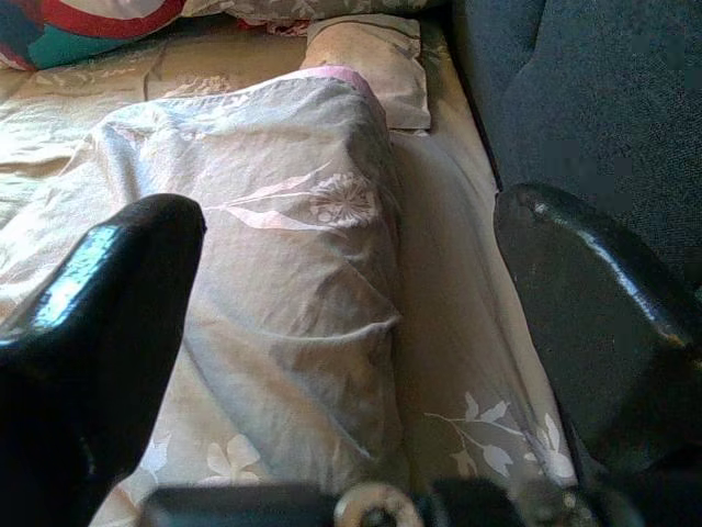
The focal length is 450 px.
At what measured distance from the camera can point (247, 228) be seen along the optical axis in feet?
1.137

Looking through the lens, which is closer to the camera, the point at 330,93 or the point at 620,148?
the point at 620,148

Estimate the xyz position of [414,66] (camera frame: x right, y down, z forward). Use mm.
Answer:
(95, -274, 633)

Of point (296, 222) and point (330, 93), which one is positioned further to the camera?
point (330, 93)

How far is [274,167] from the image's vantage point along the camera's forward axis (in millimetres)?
388

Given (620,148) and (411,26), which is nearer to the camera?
(620,148)

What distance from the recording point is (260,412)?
245 millimetres

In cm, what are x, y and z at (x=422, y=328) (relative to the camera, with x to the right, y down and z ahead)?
(6.8, 6.6, 40.4)

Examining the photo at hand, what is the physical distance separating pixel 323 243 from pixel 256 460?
0.512ft

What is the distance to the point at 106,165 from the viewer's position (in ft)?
1.462

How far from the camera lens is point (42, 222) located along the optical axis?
428mm

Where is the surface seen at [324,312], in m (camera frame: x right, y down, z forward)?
(-0.016, 0.037, 0.293)

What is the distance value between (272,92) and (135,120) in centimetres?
16.7

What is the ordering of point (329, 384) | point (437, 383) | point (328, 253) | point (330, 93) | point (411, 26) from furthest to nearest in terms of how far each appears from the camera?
point (411, 26) → point (330, 93) → point (437, 383) → point (328, 253) → point (329, 384)

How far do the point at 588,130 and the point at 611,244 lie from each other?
229mm

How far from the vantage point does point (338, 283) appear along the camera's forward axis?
31.0cm

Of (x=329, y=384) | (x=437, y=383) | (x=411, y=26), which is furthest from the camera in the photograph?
(x=411, y=26)

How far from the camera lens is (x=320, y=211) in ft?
1.140

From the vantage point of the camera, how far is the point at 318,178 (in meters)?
0.366

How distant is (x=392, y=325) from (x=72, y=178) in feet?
1.243

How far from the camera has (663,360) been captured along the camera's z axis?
0.183ft

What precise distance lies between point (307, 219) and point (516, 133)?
0.213m

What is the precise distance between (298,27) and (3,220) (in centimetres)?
54.7
